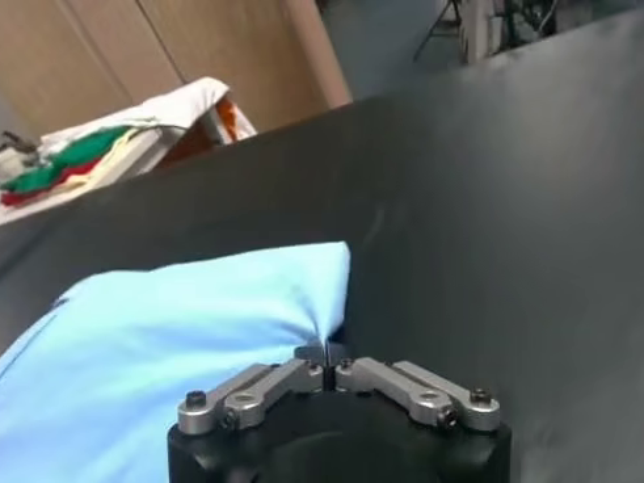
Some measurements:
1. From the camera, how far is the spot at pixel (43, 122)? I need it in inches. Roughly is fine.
79
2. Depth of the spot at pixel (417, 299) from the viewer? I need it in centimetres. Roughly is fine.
25
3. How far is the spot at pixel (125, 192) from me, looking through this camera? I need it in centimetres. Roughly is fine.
63
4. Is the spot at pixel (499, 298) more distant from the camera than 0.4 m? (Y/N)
N
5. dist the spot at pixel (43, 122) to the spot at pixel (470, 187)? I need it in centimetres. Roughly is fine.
230
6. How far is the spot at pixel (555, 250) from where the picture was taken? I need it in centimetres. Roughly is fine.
23
